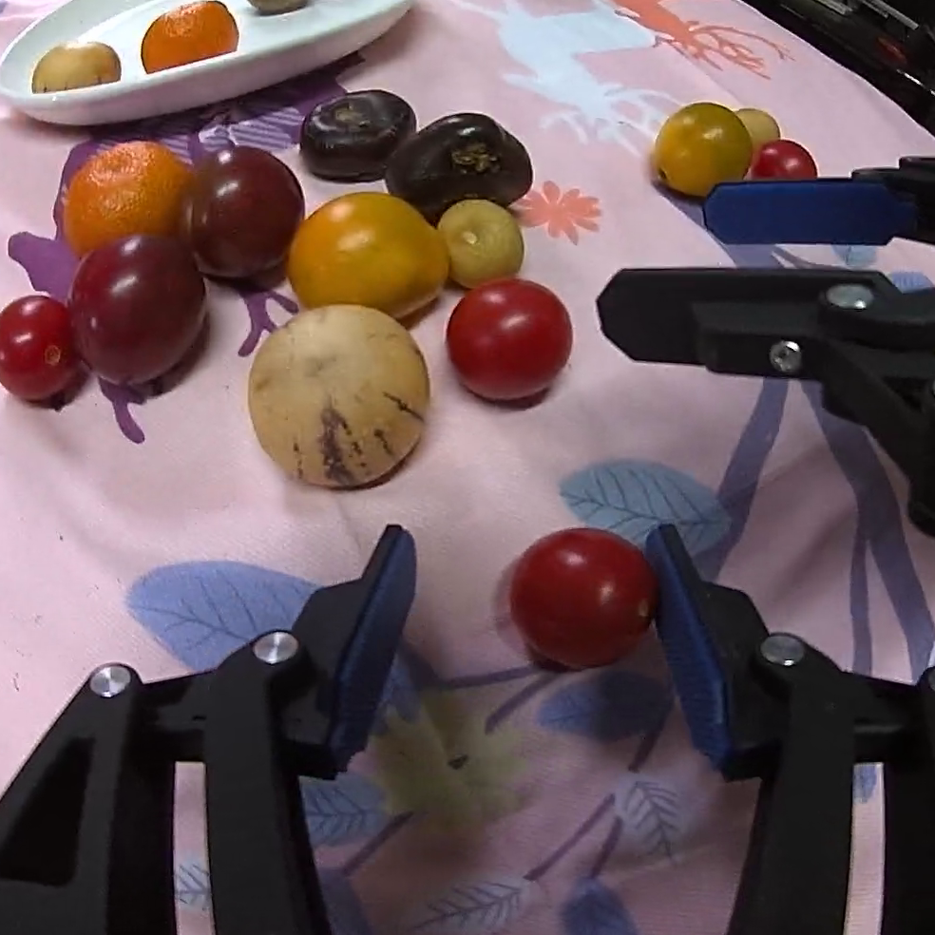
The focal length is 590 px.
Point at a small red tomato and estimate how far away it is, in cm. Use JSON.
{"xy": [581, 596], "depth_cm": 10.1}
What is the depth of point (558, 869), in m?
0.086
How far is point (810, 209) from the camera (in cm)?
13.9
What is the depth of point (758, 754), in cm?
6.0
